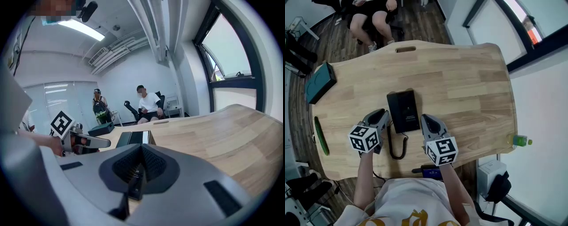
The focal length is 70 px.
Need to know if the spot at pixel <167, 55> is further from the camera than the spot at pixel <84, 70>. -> no
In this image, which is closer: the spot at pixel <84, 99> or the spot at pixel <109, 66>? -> the spot at pixel <84, 99>
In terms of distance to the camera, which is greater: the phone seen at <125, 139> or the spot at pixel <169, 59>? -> Probably the spot at pixel <169, 59>.
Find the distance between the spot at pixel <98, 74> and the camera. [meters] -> Roughly 2.77m.
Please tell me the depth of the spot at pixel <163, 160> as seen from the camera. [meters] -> About 0.06m from the camera.
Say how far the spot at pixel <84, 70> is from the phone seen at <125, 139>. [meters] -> About 3.56m apart.
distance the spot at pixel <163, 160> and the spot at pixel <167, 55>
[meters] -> Roughly 2.16m in a straight line.
